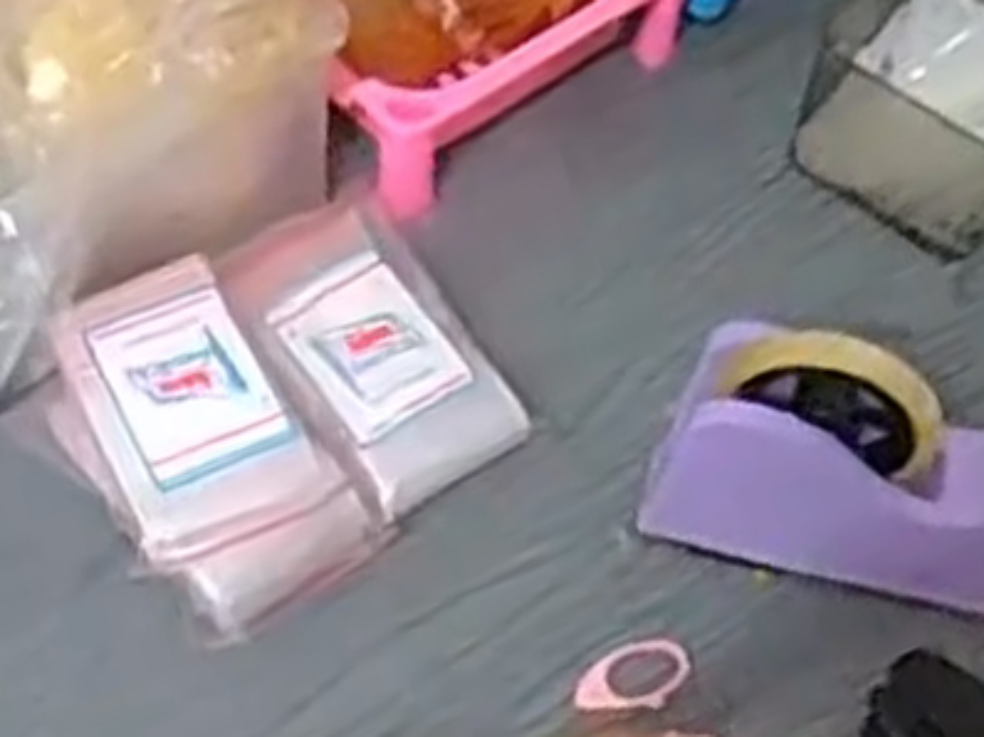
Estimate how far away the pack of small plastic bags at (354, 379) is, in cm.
75.9
